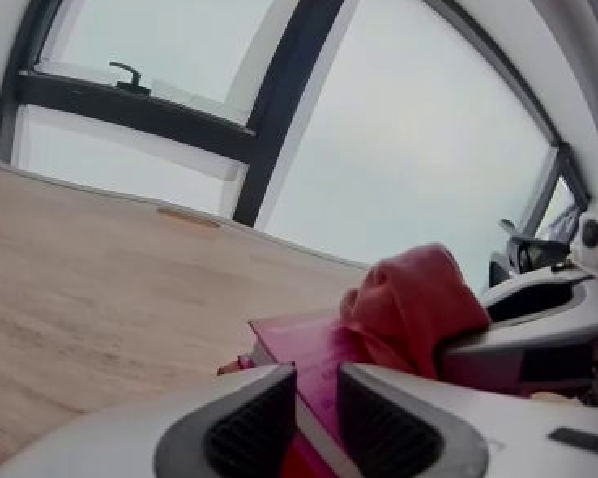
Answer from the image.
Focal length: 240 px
<question>Are the camera and the book at (292, 336) less than 7 inches apart?</question>
<answer>yes</answer>
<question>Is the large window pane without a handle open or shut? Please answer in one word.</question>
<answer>Shut</answer>
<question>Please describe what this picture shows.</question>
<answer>The picture shows a tilted view from a gripper with two dark, ridged fingers, facing a magenta book and a red cloth beside a light wooden surface, with dark-framed windows behind and part of a white robotic device at the right.</answer>
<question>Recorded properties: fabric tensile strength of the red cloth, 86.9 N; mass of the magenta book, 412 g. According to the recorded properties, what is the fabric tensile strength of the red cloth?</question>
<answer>The recorded fabric tensile strength of the red cloth is 86.9 N.</answer>
